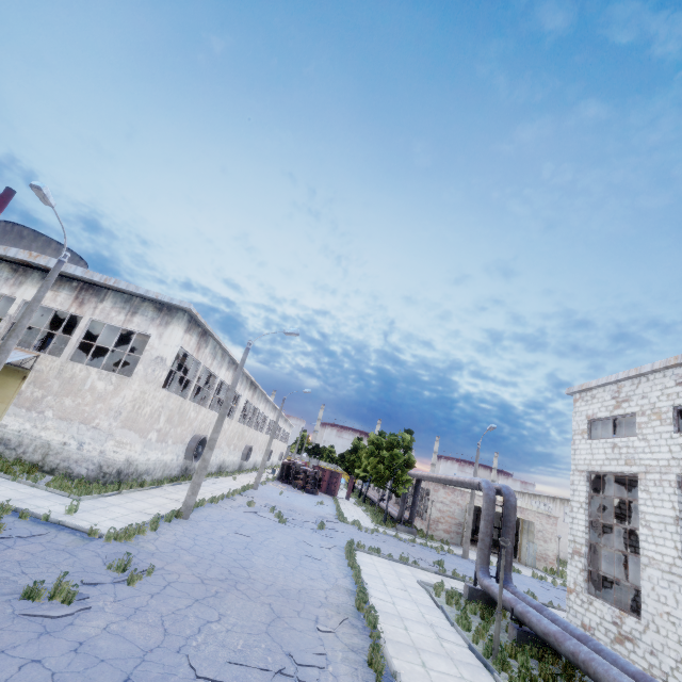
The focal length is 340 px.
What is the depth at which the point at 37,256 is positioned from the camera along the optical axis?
19750mm

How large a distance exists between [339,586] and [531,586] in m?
18.3

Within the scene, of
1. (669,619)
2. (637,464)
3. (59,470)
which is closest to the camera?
(669,619)

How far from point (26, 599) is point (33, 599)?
21cm

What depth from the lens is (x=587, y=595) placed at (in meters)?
14.7

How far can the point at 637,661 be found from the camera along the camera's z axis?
1195cm

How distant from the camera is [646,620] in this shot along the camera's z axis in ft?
39.5

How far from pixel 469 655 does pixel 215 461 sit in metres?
27.5

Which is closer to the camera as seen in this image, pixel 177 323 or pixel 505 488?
pixel 505 488

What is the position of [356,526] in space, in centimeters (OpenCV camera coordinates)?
(121, 1461, 2680)

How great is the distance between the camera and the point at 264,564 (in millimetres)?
12734

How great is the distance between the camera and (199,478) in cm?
1612

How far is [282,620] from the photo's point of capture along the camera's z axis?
893 centimetres

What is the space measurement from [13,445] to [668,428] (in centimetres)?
2916

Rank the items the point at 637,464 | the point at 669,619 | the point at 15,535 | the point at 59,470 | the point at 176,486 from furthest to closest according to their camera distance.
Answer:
the point at 176,486, the point at 59,470, the point at 637,464, the point at 669,619, the point at 15,535

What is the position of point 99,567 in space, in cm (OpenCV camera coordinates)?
(-627, 588, 886)

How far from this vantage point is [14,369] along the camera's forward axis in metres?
18.2

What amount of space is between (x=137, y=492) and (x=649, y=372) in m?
24.9

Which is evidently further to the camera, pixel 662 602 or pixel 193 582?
pixel 662 602

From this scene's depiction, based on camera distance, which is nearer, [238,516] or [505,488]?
[505,488]

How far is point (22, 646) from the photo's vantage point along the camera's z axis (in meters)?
5.65

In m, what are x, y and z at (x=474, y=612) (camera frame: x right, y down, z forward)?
(5.40, 10.95, 13.77)

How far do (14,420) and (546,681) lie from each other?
24363mm
